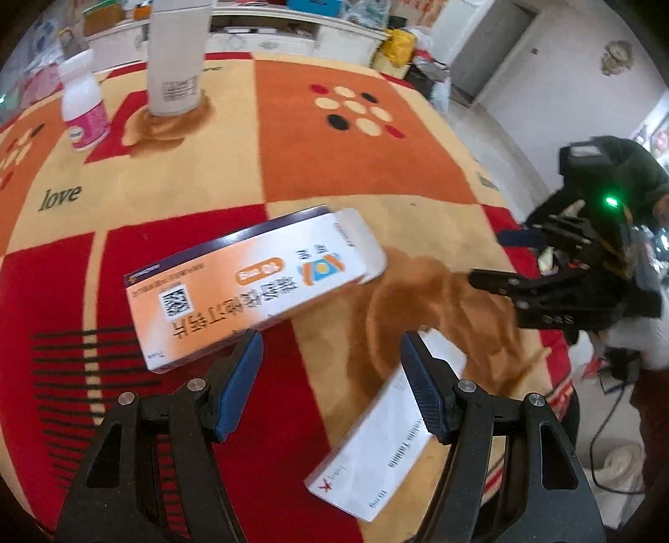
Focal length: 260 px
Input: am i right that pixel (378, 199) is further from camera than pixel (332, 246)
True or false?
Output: true
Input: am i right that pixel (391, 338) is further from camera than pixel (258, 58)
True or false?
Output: false
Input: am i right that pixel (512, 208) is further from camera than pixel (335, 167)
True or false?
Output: true
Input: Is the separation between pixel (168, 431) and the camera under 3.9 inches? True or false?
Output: true
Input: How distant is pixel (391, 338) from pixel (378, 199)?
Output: The actual distance between pixel (378, 199) and pixel (391, 338) is close to 4.7 inches.
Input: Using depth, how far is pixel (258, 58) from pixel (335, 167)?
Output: distance from pixel (258, 58) to pixel (335, 167) is roughly 12.2 inches
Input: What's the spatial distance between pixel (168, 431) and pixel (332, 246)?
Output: Taking depth into account, pixel (168, 431) and pixel (332, 246) are 5.1 inches apart.
